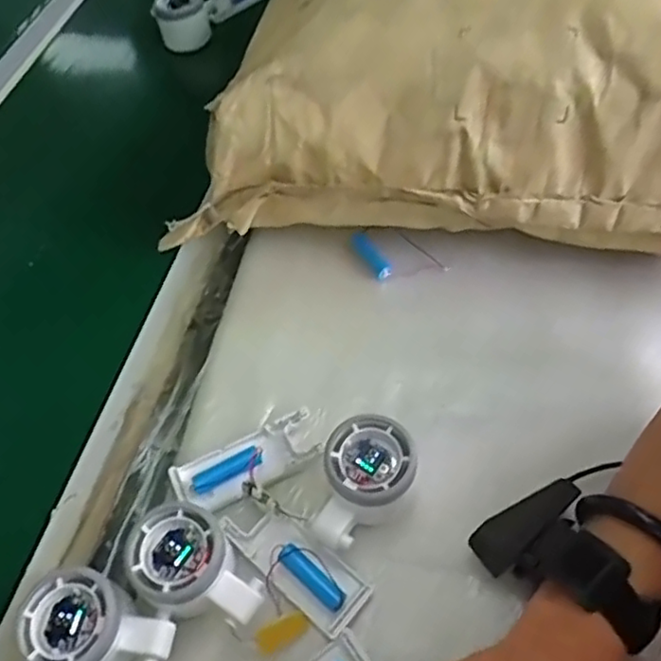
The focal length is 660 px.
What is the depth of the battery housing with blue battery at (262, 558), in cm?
42.0
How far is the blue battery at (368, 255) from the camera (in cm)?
55.3
